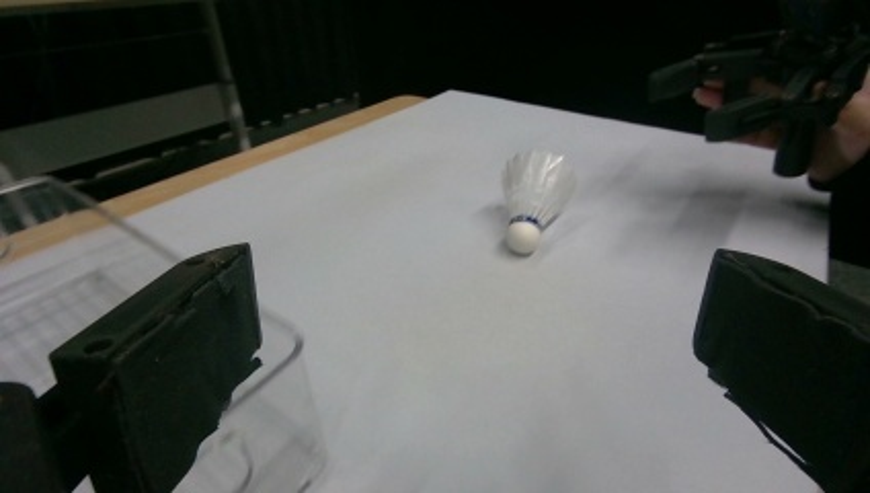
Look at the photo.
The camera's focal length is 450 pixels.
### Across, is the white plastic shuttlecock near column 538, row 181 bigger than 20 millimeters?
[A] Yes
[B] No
[A]

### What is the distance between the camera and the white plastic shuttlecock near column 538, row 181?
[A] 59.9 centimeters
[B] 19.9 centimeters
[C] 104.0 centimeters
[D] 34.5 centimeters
[D]

